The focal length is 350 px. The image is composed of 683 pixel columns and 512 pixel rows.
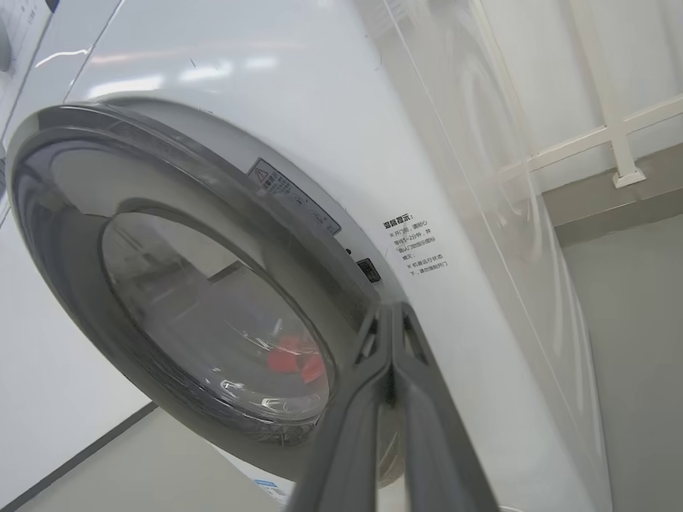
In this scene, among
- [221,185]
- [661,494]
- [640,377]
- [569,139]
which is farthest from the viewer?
[569,139]

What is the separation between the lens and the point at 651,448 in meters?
0.427

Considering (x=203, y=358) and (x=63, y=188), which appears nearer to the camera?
(x=63, y=188)

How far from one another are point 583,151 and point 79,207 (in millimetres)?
1071

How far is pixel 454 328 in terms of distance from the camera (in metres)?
0.217

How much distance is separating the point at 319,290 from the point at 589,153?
1007mm

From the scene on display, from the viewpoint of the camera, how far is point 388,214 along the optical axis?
21.4 centimetres

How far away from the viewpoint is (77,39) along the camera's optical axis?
26.2cm

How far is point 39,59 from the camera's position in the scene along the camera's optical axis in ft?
0.950

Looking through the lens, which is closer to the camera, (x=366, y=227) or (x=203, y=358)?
(x=366, y=227)

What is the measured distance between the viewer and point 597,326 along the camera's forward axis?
0.644m

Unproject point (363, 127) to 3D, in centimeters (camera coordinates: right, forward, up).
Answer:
(1.2, 19.7, 7.3)

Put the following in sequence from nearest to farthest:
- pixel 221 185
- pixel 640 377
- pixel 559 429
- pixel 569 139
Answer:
1. pixel 221 185
2. pixel 559 429
3. pixel 640 377
4. pixel 569 139

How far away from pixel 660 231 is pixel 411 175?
3.050 feet

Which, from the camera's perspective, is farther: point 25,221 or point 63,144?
point 25,221

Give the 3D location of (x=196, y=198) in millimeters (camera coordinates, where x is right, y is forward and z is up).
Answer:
(-80, 200, 32)

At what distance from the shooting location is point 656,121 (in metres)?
0.769

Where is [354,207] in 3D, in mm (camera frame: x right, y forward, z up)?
(8, 224, 31)

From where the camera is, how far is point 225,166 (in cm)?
19.2

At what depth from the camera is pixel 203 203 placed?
0.653 ft

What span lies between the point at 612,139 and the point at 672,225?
0.864 feet

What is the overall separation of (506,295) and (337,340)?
116mm

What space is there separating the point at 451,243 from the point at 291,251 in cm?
9.3
